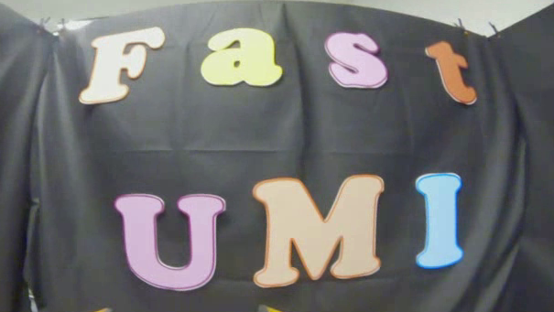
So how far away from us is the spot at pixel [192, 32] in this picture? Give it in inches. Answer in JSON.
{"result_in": 35}
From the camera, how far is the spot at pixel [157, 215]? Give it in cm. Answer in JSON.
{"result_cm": 74}
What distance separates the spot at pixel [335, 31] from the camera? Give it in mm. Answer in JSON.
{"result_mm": 923}
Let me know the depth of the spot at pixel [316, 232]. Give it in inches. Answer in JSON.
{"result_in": 30}
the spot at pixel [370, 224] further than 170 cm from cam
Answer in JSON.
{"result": false}
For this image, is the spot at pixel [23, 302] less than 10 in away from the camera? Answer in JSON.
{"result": false}
